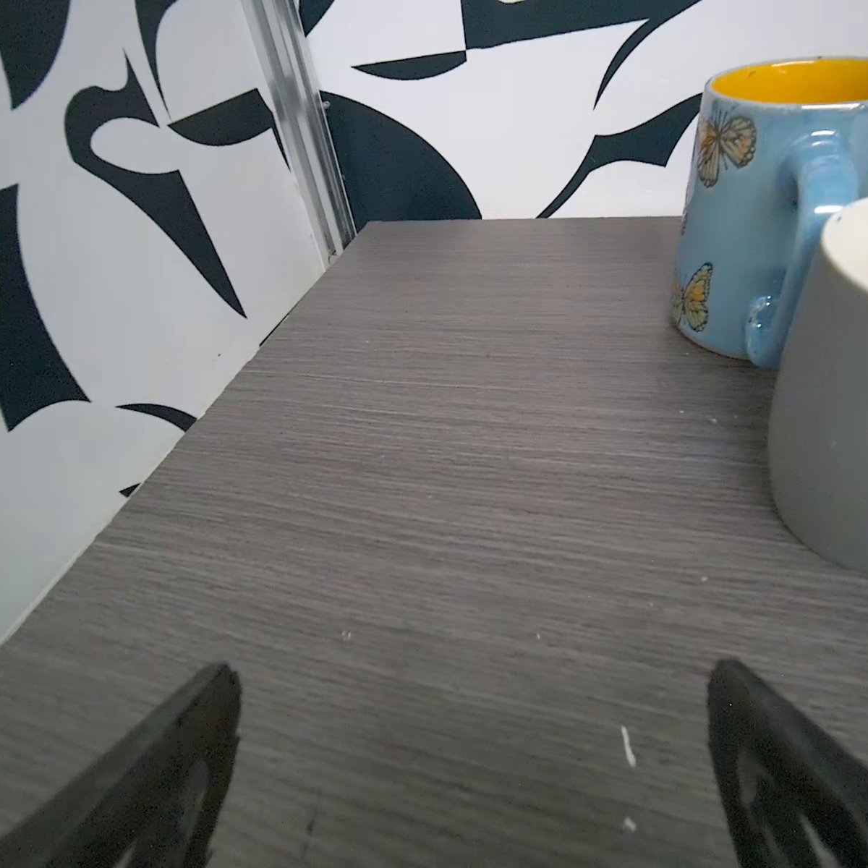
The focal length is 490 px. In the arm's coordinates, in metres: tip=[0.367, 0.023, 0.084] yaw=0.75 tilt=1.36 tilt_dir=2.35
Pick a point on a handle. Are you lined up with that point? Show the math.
Handle: at (818, 160)
Going straight down, the gripper lands at: (490, 814)
Error right in the image ~ 0.136 m
Error up in the image ~ 0.151 m
Image right, in the arm's axes = (cos(yaw), sin(yaw)) = (cos(0.75), sin(0.75)) = (0.732, 0.682)
Image up, in the arm's axes = (-sin(yaw), cos(yaw)) = (-0.682, 0.732)
Move = error right * image right + error up * image up = 0.136 * (0.732, 0.682) + 0.151 * (-0.682, 0.732) = (-0.003, 0.203) m
Target = tip + move = (0.367, 0.023) + (-0.003, 0.203) = (0.364, 0.226) m
Length of the move = sqrt((-0.003)**2 + 0.203**2) = 0.203 m
Lined up (within 0.02 m)? 0.203 >= 0.02, so no
